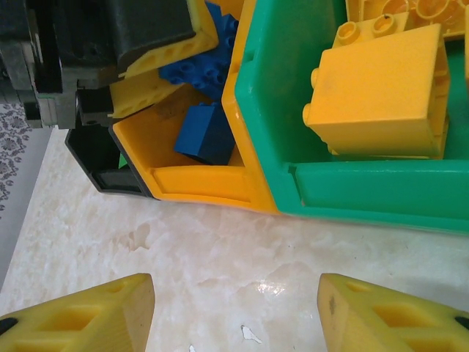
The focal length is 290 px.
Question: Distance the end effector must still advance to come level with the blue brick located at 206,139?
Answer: I'd say 0.13 m.

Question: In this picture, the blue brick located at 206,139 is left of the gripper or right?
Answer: It's left for the blue brick located at 206,139.

